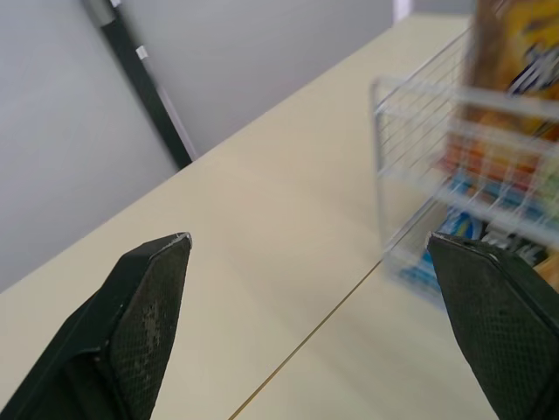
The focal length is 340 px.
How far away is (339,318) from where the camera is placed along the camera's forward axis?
350 millimetres

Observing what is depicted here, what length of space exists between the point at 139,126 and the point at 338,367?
0.585 m

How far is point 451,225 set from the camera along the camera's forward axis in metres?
0.290

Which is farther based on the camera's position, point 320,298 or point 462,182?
point 320,298

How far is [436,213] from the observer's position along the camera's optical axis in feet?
1.188

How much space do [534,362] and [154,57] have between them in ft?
2.427

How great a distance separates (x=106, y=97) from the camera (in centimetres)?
62.1

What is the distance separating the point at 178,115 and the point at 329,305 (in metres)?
0.557

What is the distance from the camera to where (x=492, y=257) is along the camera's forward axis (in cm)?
7.4

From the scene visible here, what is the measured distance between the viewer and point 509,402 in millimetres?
68

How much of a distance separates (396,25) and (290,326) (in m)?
0.770

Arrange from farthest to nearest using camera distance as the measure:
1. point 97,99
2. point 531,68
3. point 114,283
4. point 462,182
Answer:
1. point 97,99
2. point 462,182
3. point 531,68
4. point 114,283

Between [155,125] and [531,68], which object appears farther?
[155,125]

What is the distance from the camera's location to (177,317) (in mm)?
89

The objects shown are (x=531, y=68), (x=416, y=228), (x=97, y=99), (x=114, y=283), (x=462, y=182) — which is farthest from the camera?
(x=97, y=99)

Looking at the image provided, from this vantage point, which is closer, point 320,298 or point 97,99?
point 320,298

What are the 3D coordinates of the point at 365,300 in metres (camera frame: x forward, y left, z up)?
(0.353, -0.087, -0.092)

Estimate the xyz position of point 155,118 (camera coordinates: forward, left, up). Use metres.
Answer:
(0.683, 0.250, 0.185)

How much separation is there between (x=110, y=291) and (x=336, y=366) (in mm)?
299

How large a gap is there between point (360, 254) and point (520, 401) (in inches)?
12.98

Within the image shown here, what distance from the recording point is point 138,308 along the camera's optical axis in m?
0.065

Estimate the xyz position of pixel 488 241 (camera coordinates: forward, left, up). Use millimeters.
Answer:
(257, -157, -23)

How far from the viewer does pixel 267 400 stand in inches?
12.41
